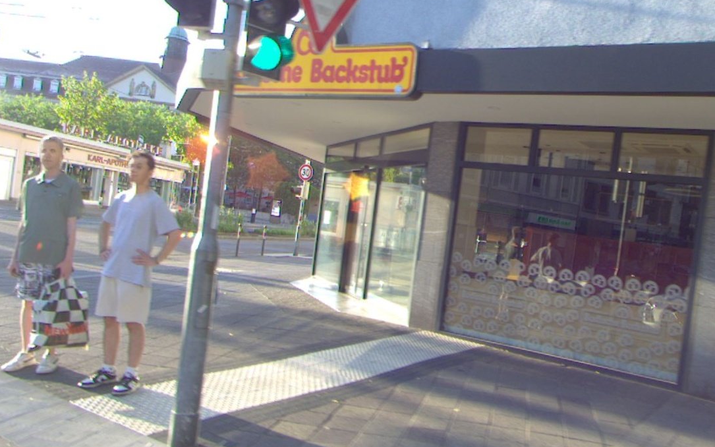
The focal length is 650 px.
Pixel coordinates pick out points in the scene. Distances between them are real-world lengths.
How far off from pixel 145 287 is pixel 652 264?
952cm

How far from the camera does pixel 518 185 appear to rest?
1825 centimetres

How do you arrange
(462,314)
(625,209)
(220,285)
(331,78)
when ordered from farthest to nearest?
(625,209), (462,314), (331,78), (220,285)

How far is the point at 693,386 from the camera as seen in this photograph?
20.8 feet

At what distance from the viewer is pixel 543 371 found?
6.79 meters

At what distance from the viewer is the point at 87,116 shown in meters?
55.9

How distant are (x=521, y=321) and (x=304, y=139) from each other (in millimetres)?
6927

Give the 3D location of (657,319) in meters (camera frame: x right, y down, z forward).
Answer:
(3.29, 1.02, 6.74)

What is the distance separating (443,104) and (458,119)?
0.86 metres

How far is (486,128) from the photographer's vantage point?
872cm

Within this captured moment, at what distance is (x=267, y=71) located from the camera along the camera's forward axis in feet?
13.3

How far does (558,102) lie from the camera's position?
6272 millimetres

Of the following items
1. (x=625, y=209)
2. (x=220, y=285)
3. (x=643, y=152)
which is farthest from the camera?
(x=625, y=209)

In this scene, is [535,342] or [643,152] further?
[643,152]

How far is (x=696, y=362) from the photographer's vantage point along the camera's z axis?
249 inches

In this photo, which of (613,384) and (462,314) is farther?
(462,314)

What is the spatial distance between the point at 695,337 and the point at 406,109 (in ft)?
13.8

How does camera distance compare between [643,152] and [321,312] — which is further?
[643,152]

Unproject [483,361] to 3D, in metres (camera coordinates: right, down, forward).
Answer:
(1.39, 1.47, 7.03)

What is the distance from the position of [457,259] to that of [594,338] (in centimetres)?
210

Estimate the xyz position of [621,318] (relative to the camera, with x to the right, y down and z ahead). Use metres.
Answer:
(2.99, 1.04, 6.98)

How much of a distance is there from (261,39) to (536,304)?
4.98m

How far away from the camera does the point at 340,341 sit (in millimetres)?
7504
